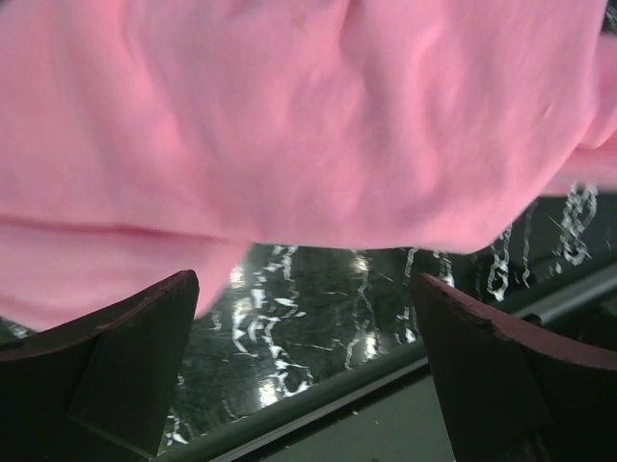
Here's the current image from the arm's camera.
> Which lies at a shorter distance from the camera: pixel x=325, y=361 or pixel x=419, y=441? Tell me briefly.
Pixel x=325, y=361 is closer to the camera.
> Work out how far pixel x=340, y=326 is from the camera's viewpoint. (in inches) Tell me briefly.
Close to 11.2 inches.
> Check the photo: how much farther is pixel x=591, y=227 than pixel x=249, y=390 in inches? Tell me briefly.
Roughly 4.9 inches farther from the camera.
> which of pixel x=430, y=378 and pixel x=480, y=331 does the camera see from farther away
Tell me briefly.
Pixel x=430, y=378 sits farther back.
